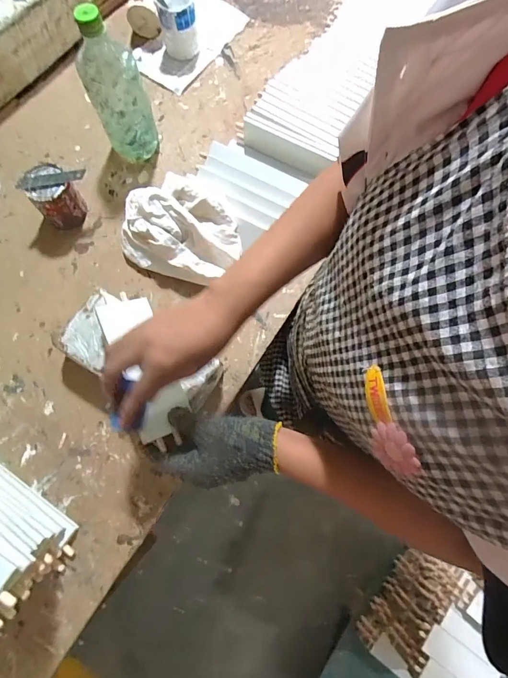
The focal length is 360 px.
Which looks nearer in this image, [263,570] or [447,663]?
[447,663]

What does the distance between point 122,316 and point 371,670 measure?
4.316 feet

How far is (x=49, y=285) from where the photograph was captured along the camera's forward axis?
22.79 inches

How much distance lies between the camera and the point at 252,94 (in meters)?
0.678

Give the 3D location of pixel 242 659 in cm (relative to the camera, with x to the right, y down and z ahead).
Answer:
(-3.7, 102.1, 116.2)

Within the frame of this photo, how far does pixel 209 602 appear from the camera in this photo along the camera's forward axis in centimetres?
118.0

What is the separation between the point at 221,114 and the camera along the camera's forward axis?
66.0cm

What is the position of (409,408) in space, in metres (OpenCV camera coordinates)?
(0.098, 0.043, 0.228)

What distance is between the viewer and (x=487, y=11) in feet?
0.574

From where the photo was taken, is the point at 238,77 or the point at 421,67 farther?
the point at 238,77

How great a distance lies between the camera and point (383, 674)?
3.601ft

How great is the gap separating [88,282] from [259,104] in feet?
1.315

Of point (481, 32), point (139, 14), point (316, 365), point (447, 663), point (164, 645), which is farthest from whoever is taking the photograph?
point (164, 645)

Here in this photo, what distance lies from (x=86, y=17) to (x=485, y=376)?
585mm

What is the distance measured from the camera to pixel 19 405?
0.524 meters

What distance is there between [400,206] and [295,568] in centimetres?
132.2

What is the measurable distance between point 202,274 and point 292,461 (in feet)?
0.936

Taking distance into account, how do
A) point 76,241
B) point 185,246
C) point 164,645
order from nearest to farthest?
point 185,246
point 76,241
point 164,645

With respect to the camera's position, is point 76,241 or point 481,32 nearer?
point 481,32

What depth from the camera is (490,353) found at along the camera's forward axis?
0.581ft

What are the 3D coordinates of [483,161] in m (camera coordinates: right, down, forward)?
(0.116, -0.089, 0.184)

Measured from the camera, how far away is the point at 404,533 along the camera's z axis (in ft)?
1.198

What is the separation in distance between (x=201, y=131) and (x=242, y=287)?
0.431m
